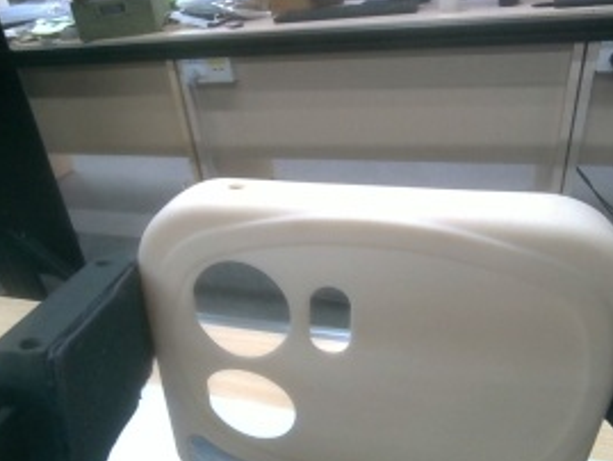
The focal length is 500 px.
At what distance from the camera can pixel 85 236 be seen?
2.048 meters

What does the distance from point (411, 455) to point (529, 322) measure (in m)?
0.029

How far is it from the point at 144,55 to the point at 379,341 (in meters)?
1.140

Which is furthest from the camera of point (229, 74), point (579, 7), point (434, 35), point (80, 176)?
point (80, 176)

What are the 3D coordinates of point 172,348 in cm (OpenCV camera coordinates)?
(-2.2, 1.9, 8.0)

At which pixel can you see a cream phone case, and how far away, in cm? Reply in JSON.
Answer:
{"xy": [393, 341], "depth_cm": 7.0}

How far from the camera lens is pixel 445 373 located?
0.232ft

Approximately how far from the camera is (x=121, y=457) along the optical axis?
35.0 cm

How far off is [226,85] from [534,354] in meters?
1.643

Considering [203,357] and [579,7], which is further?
[579,7]

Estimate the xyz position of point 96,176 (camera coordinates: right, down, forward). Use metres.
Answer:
(-1.112, -0.284, 2.642)

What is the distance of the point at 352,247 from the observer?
0.065 m

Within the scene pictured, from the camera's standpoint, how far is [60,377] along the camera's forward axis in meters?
0.062

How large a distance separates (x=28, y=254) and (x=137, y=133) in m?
0.572

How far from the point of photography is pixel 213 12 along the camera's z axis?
5.412 ft

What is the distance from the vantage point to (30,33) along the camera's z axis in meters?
1.721

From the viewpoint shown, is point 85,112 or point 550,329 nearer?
point 550,329

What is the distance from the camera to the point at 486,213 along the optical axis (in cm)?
6.4
